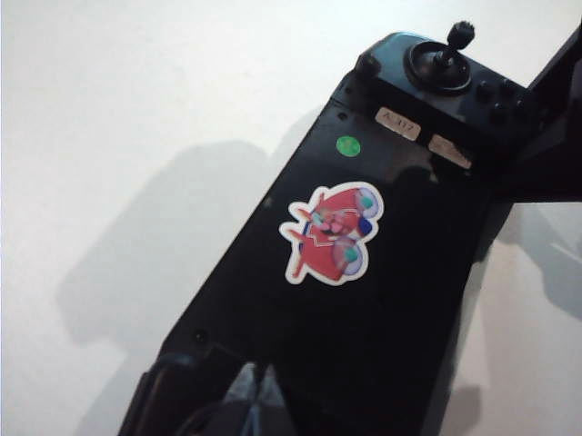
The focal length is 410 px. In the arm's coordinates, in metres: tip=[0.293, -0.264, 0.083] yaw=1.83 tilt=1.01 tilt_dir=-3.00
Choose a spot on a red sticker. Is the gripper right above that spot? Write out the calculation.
Red sticker: at (332, 232)
Going straight down, the gripper lands at: (240, 403)
Offset right in the picture ≈ 0.025 m
Offset up in the picture ≈ 0.053 m
Picture right, in the arm's axes = (cos(yaw), sin(yaw)) = (cos(1.83), sin(1.83)) = (-0.256, 0.967)
Picture up, in the arm's axes = (-sin(yaw), cos(yaw)) = (-0.967, -0.256)
Move = offset right * picture right + offset up * picture up = 0.025 * (-0.256, 0.967) + 0.053 * (-0.967, -0.256) = (-0.058, 0.011) m
Target = tip + move = (0.293, -0.264) + (-0.058, 0.011) = (0.235, -0.253) m
Distance to move = sqrt((-0.058)^2 + 0.011^2) = 0.059 m
Lined up (within 0.02 m)? 0.059 >= 0.02, so no
